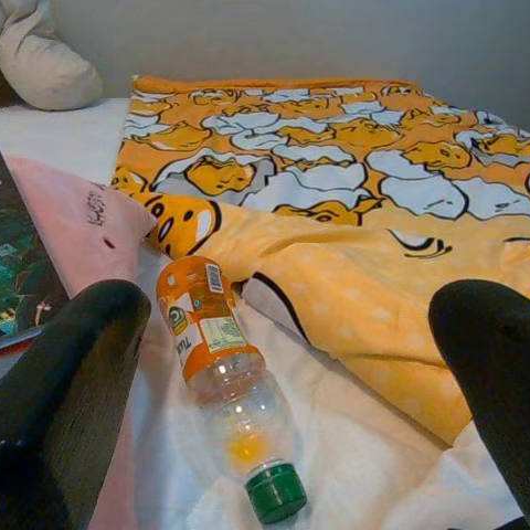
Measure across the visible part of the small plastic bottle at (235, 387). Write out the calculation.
Physical span: about 5.2 cm
Edges: (197, 404), (270, 373)
Span in the image = sqrt((270 - 197)^2 + (404 - 373)^2) = 79 px
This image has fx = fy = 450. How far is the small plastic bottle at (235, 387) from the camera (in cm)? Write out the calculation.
Distance from the camera = focal length * physical span / span in the image = 450 * 5.2 / 79 = 29.6 cm
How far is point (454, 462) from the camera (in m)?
0.210
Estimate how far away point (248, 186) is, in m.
0.609
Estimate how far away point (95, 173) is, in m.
0.689
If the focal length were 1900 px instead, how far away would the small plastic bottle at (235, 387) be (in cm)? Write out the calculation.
Distance from the camera = focal length * physical span / span in the image = 1900 * 5.2 / 79 = 125.1 cm
